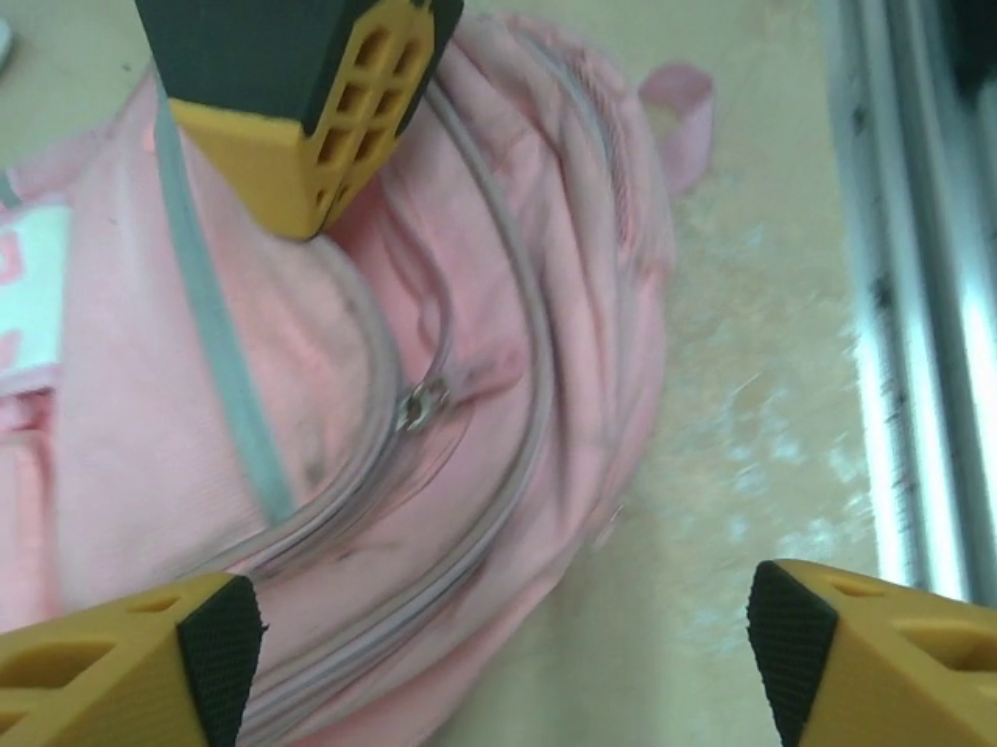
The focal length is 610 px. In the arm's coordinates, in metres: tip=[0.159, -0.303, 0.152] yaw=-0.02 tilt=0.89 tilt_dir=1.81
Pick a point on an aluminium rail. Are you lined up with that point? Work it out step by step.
Aluminium rail: at (918, 313)
Where the gripper would land, going straight down: (615, 609)
Offset right in the image ~ 0.114 m
Offset up in the image ~ 0.097 m
Image right, in the arm's axes = (cos(yaw), sin(yaw)) = (cos(-0.02), sin(-0.02)) = (1.000, -0.020)
Image up, in the arm's axes = (-sin(yaw), cos(yaw)) = (0.020, 1.000)
Move = offset right * image right + offset up * image up = 0.114 * (1.000, -0.020) + 0.097 * (0.020, 1.000) = (0.116, 0.095) m
Goal = tip + move = (0.159, -0.303) + (0.116, 0.095) = (0.275, -0.208) m
Distance to move = sqrt(0.116**2 + 0.095**2) = 0.150 m
Lined up (within 0.02 m)? 0.150 >= 0.02, so no
